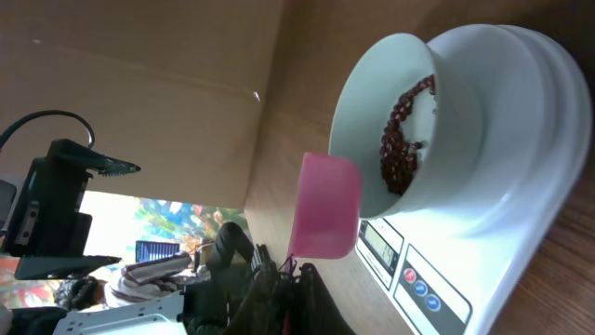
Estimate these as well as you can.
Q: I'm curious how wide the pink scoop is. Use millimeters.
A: 23 mm
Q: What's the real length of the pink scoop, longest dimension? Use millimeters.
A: 37 mm
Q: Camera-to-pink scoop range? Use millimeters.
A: 108 mm
